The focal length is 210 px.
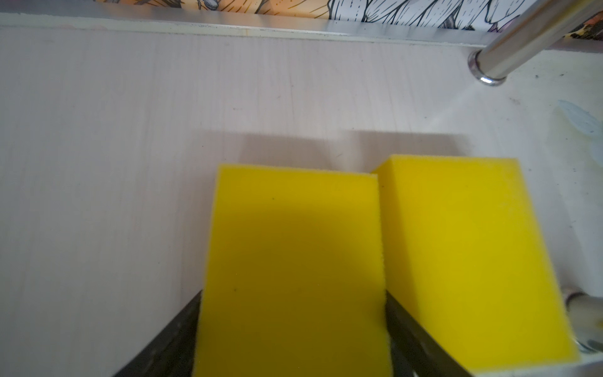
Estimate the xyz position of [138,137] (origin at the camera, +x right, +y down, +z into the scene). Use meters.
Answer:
(-0.087, -0.023, 0.118)

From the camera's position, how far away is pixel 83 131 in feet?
0.38

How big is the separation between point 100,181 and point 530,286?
0.21m

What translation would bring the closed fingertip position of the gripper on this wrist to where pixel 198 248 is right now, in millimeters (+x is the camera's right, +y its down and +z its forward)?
(-47, -19, 12)

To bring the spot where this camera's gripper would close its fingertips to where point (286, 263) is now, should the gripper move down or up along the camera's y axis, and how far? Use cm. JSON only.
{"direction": "up", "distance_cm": 2.3}

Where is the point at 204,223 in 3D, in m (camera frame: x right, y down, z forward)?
(-0.046, 0.020, 0.110)

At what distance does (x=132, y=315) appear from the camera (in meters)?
0.10

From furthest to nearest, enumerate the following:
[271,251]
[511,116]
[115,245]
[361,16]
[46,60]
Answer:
[361,16], [511,116], [46,60], [115,245], [271,251]

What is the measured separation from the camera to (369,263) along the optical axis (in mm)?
80

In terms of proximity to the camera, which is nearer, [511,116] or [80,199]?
[80,199]

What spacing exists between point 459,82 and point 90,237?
0.805 ft

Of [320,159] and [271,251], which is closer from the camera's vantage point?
[271,251]

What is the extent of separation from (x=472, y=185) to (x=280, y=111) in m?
0.11

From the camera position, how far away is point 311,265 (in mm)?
78

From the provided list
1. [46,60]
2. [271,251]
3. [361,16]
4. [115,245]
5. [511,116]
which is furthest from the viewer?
[361,16]

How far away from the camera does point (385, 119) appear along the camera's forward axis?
140mm

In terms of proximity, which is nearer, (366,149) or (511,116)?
(366,149)

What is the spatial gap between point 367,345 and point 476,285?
0.06 m

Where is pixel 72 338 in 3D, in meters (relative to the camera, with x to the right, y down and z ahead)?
(-0.095, 0.063, 0.091)

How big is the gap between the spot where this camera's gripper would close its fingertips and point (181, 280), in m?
0.05

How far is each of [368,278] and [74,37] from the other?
20.8 centimetres

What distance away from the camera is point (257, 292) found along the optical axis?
0.243 feet

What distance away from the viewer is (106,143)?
0.12 m

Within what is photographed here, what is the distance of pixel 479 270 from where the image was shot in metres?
0.09

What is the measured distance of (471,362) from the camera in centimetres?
8.4

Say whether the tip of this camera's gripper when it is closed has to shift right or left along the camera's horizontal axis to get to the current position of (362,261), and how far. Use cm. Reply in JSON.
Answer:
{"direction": "right", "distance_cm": 2.7}

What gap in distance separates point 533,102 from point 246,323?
0.37 metres
